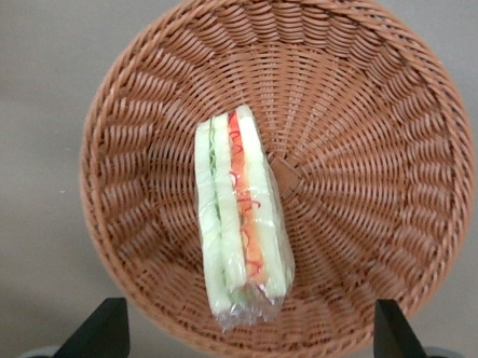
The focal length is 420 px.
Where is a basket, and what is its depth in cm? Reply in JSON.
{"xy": [358, 109], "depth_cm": 34.2}
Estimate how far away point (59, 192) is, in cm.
36.9
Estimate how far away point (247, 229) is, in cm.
26.8
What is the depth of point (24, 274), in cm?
38.3
